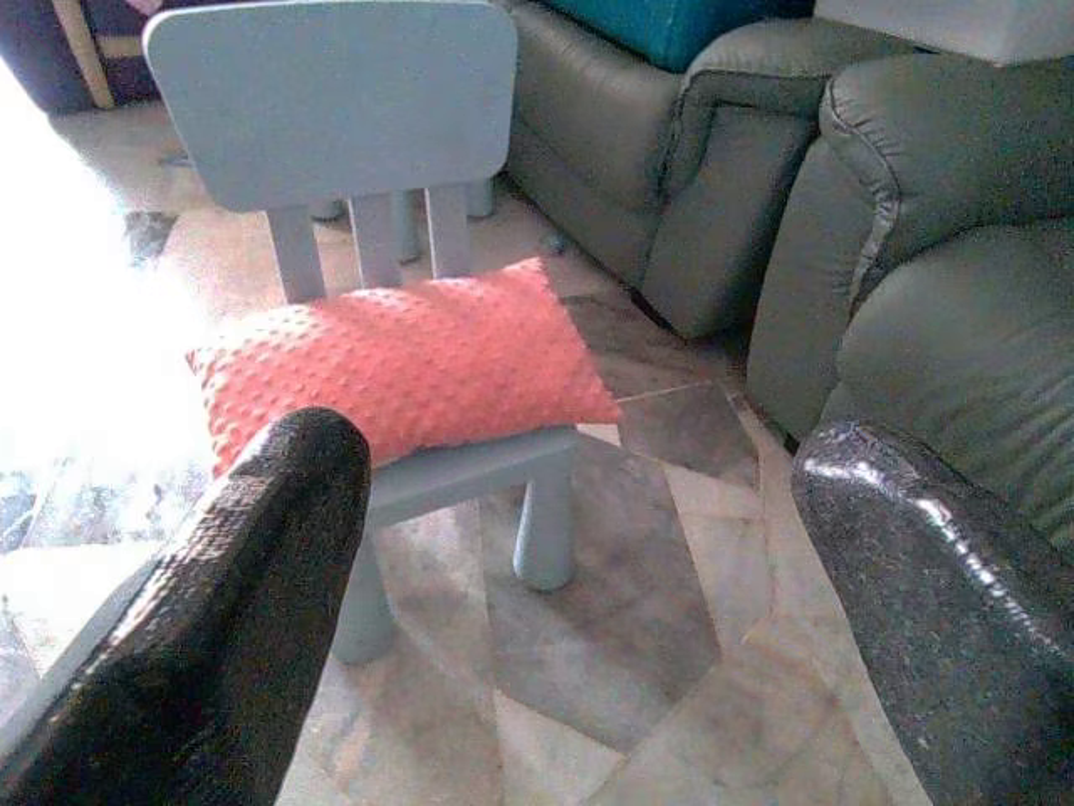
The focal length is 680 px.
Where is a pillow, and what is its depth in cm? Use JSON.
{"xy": [393, 361], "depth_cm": 70.7}
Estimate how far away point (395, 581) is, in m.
0.96
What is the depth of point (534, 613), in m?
0.94
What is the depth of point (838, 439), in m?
0.10
